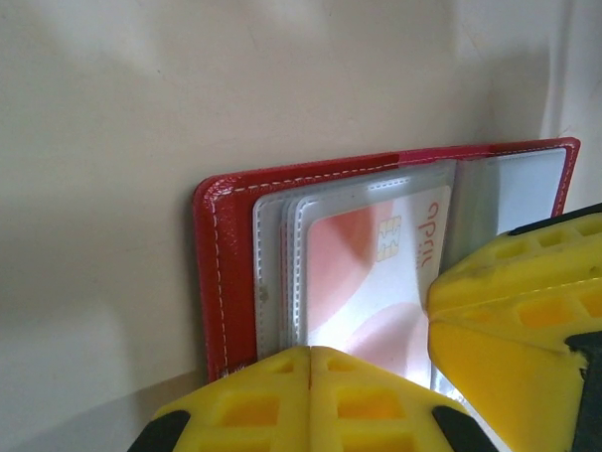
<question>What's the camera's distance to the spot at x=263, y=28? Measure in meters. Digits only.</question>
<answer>0.075</answer>
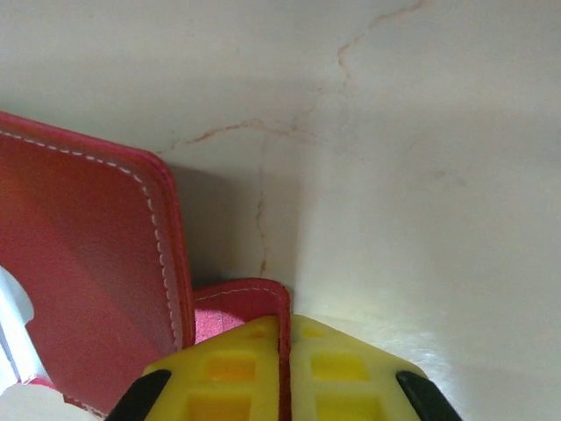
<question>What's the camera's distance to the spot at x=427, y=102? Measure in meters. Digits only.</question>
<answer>0.061</answer>
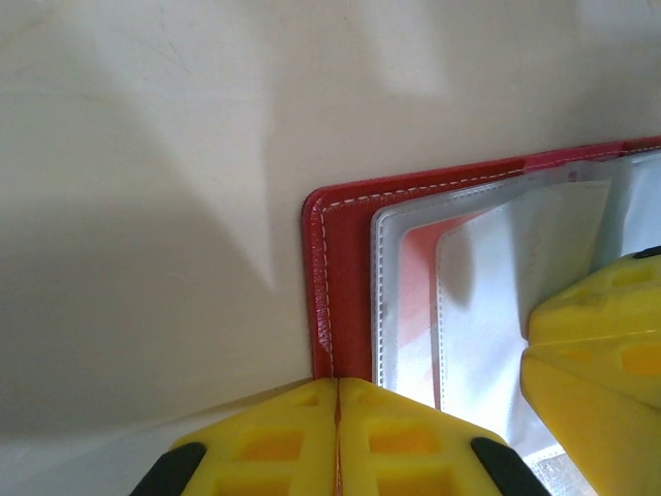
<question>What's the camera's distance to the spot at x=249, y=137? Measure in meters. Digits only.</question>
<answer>0.069</answer>
